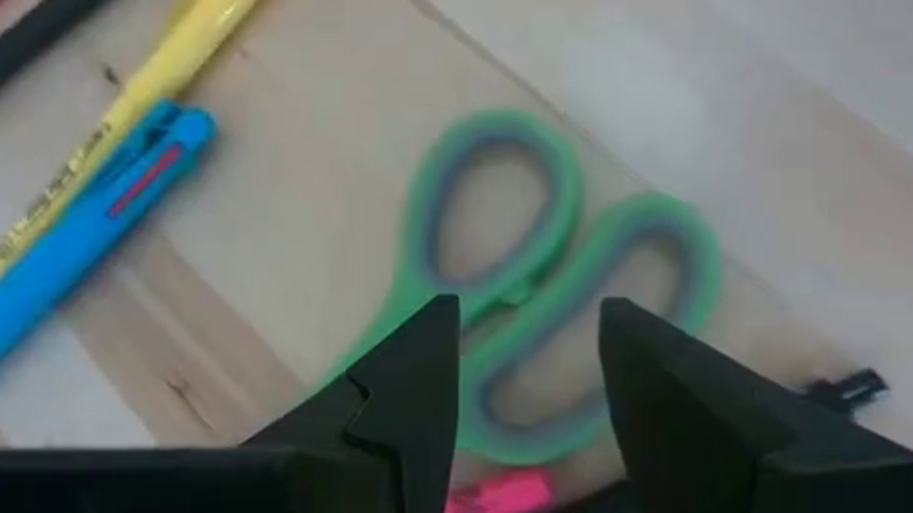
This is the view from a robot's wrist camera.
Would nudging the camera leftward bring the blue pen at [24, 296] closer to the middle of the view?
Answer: yes
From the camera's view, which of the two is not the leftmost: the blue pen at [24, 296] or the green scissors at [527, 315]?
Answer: the green scissors
